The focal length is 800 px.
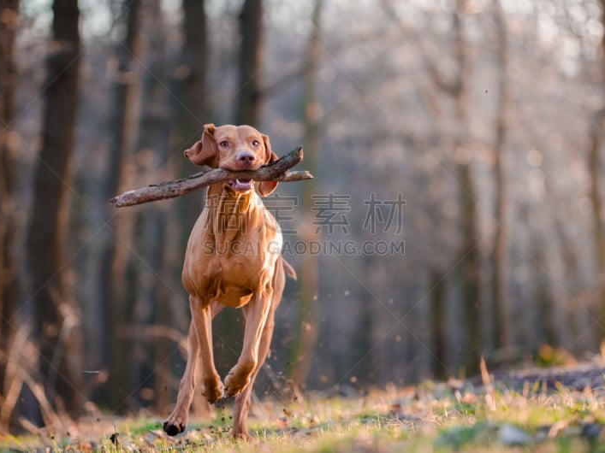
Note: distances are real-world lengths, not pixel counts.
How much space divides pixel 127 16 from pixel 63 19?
15.1 ft

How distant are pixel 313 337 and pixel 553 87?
8.99m

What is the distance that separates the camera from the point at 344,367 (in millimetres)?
32279

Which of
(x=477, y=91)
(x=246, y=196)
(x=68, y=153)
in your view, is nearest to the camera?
(x=246, y=196)

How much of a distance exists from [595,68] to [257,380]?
13.1 m

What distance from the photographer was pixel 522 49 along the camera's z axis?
20.6 meters

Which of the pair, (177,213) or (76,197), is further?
(76,197)

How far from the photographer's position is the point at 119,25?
17991 mm

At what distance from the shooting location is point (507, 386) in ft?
30.3

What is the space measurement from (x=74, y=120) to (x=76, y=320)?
10.0 feet

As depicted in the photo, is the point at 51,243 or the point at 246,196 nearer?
the point at 246,196

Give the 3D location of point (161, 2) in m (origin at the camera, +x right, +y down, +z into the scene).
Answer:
(-3.25, -5.15, 18.47)

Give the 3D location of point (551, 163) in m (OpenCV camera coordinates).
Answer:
(7.10, -1.79, 22.85)

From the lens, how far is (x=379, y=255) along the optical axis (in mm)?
31511

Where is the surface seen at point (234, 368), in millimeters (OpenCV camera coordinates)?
(-525, 1108, 6235)

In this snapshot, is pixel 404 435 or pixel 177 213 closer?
pixel 404 435

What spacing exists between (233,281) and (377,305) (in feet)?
91.1

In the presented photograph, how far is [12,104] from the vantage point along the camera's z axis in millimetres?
13406

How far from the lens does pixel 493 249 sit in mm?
20195

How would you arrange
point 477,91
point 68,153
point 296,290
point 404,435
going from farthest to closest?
1. point 477,91
2. point 296,290
3. point 68,153
4. point 404,435

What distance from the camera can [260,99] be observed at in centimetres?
1381

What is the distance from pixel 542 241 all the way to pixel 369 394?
1898 cm

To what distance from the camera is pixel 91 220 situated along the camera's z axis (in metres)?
25.7
